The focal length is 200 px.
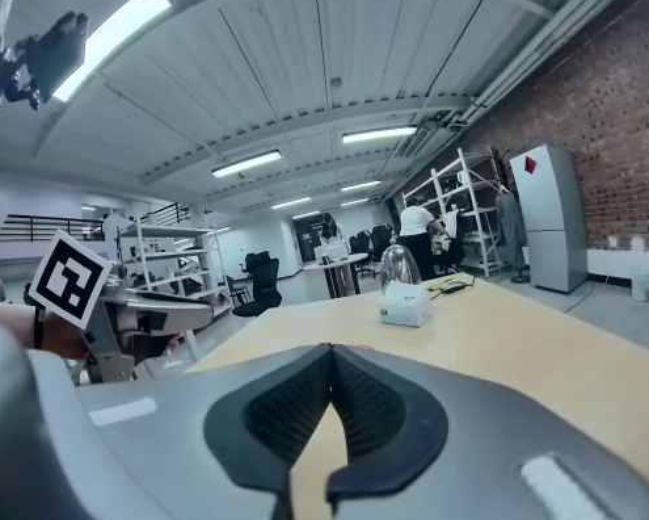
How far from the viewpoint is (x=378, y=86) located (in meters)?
1.964

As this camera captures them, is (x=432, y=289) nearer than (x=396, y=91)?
Yes

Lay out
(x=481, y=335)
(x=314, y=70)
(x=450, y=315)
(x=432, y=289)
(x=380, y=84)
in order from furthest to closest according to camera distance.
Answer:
(x=380, y=84), (x=314, y=70), (x=432, y=289), (x=450, y=315), (x=481, y=335)

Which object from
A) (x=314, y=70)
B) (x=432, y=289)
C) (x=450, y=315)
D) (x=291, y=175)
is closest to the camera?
(x=450, y=315)

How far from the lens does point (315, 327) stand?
66.9cm

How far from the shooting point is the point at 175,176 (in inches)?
121.59

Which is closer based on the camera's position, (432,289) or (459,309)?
(459,309)

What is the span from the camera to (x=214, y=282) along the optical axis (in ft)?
13.617

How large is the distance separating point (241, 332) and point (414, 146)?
4.354m

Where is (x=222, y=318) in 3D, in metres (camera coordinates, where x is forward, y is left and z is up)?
(3.799, 2.098, -1.211)

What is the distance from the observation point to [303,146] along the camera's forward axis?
3.313 meters

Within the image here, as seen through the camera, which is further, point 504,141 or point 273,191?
point 273,191

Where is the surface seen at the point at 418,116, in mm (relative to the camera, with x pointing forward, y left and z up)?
(2667, -1582, 2416)

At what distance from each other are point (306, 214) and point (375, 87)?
3315 mm

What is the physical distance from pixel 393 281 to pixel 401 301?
0.119 metres

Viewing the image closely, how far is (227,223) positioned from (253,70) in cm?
407.1

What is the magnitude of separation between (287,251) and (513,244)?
14.533ft

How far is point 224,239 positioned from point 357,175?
3782mm

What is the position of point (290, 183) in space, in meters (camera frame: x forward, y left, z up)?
(4.570, 0.836, 1.849)

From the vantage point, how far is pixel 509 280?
6.905 ft

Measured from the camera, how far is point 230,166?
2711mm

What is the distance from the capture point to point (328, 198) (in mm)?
4746

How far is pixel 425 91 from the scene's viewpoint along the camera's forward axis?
2.070 m
